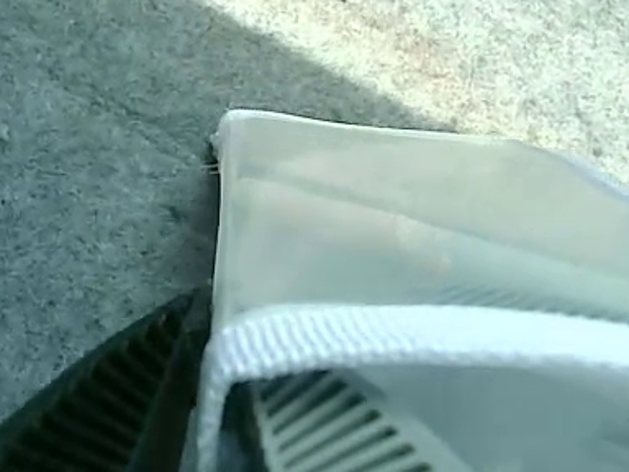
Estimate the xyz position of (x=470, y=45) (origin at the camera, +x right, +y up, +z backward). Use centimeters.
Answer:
(6.7, 8.2, -32.6)

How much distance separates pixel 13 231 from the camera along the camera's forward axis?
0.872 feet

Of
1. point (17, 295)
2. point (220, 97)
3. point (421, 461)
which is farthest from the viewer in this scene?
point (220, 97)

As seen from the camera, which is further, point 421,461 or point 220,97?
point 220,97

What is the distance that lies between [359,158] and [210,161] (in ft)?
0.190

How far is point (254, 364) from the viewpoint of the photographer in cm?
10.5

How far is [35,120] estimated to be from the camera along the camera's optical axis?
0.277 meters

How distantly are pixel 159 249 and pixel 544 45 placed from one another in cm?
19.0

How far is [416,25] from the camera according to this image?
0.323 meters

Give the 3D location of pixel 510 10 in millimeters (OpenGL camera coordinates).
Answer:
(86, 99, -334)

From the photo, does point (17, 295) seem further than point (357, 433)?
Yes

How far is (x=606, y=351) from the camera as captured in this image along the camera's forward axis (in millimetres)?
120

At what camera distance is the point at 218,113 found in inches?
11.56

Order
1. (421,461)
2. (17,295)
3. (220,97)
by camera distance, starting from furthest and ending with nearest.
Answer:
(220,97), (17,295), (421,461)

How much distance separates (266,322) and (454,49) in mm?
244

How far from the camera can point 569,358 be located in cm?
11.7

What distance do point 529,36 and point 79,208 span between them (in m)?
0.207

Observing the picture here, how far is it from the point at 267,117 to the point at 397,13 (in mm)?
78

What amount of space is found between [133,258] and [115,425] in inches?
7.16

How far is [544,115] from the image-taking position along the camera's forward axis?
0.326m

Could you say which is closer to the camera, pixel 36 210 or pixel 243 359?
pixel 243 359

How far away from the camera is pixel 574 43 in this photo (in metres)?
0.338

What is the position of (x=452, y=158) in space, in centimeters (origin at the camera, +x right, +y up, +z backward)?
(5.5, 3.1, -30.2)
